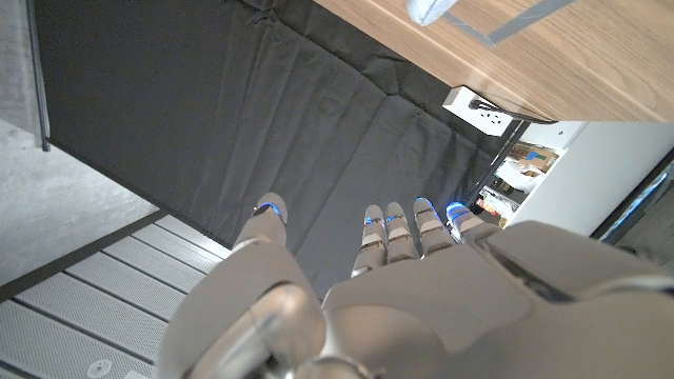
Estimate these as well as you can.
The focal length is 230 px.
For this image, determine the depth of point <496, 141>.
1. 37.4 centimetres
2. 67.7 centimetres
2. 67.7 centimetres
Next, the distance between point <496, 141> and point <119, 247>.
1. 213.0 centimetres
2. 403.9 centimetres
1. 213.0 centimetres
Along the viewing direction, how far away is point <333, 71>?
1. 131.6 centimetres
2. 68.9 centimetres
2. 68.9 centimetres
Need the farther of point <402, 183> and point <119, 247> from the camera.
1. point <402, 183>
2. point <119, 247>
2. point <119, 247>
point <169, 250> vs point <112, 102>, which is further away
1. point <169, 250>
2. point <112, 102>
1. point <169, 250>
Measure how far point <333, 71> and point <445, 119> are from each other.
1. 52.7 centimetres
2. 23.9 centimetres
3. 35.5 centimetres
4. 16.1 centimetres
3. 35.5 centimetres
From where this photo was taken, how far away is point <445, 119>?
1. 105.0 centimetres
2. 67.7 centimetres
2. 67.7 centimetres
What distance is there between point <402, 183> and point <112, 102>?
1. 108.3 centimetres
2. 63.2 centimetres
1. 108.3 centimetres
